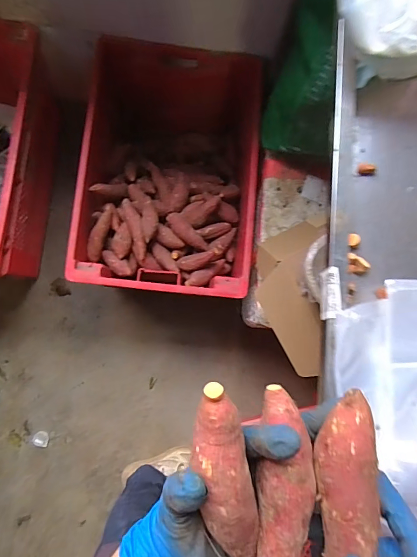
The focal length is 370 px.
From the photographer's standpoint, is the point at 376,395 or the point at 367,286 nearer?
the point at 376,395

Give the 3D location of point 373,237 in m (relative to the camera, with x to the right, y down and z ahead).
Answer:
(0.174, -0.044, 0.387)

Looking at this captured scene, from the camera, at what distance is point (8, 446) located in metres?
1.042

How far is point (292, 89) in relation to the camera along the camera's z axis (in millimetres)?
740

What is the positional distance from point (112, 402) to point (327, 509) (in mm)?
947

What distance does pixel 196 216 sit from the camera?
0.930 m

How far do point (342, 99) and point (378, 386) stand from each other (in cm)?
29.5

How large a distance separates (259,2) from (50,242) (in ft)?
2.785

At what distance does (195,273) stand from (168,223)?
0.142 m

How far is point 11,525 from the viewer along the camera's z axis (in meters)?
1.006

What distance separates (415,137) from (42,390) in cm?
107.0

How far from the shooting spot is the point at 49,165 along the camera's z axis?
3.617 ft

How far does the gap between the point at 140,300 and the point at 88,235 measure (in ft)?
0.941

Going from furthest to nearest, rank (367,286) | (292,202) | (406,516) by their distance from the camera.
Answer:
1. (292,202)
2. (367,286)
3. (406,516)

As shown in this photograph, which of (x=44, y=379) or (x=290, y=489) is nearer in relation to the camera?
(x=290, y=489)

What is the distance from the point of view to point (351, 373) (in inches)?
13.39

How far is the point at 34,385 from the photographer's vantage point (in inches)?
41.61

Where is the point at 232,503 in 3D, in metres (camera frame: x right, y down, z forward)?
(0.015, 0.138, 0.226)

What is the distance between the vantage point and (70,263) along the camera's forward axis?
2.726 ft

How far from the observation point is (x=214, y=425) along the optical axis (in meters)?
0.224

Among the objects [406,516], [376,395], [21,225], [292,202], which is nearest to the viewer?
[406,516]

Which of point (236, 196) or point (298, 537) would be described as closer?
point (298, 537)

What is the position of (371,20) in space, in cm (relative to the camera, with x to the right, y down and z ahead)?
(15.0, -23.7, 33.7)
